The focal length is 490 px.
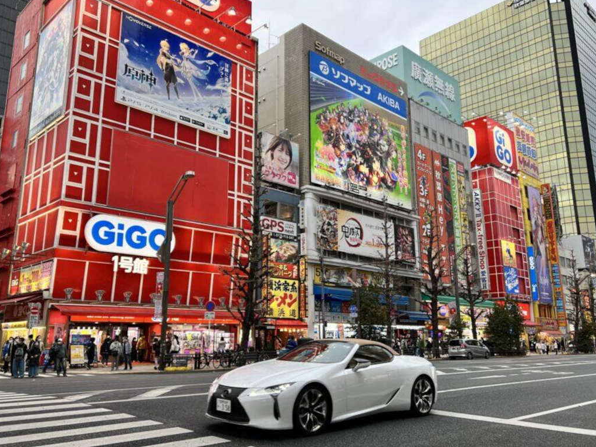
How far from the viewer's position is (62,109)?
31946 mm

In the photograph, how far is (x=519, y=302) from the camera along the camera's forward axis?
69380mm

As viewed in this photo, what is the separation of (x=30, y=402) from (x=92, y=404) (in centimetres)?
165

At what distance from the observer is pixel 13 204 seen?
118ft

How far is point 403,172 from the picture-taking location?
57209mm

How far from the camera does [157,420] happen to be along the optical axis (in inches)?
307

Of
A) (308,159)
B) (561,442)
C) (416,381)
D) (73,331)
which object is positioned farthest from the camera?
(308,159)

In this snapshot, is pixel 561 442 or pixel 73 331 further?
pixel 73 331

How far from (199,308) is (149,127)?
43.7 ft

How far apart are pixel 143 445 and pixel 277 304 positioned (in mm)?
35794

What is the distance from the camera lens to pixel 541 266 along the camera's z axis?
74.8m

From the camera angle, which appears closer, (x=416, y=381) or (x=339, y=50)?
(x=416, y=381)

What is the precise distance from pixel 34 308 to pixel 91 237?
7.15m

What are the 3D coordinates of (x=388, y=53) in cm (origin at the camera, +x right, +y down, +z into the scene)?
(1253, -2372, 6846)

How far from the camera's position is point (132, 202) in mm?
33063

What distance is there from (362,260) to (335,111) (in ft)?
51.3

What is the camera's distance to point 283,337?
42892 millimetres

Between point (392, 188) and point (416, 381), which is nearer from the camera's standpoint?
point (416, 381)

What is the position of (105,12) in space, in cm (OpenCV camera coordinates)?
(-1341, -1467, 3399)

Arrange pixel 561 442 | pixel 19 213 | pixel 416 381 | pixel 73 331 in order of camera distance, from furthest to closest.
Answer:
pixel 19 213 → pixel 73 331 → pixel 416 381 → pixel 561 442

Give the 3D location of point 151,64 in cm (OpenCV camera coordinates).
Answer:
(-1061, -1150, 3551)

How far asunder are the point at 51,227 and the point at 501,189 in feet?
196

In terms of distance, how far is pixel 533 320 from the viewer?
70894 mm
